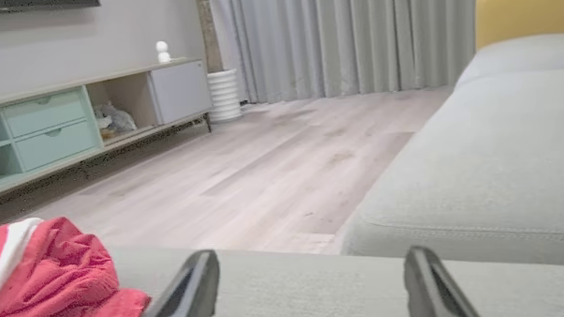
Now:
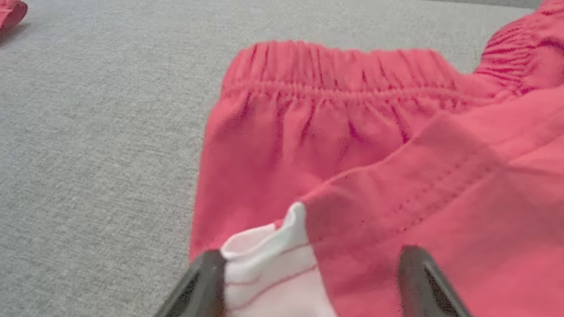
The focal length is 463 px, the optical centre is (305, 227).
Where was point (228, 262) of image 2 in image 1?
out of view
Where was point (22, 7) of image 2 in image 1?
[148, 300]
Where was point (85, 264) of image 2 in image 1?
out of view
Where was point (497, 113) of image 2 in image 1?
out of view
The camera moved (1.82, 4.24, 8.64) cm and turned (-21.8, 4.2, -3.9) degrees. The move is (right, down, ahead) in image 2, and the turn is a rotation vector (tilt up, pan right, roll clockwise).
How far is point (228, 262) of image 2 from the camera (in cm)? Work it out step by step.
Same point in image 1: out of view, so can't triangulate
Depth by eye ≈ 11.1 cm
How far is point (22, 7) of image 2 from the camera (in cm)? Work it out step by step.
Same point in image 1: (148, 300)
Lens distortion: too large to triangulate
Depth by eye ≈ 28.0 cm
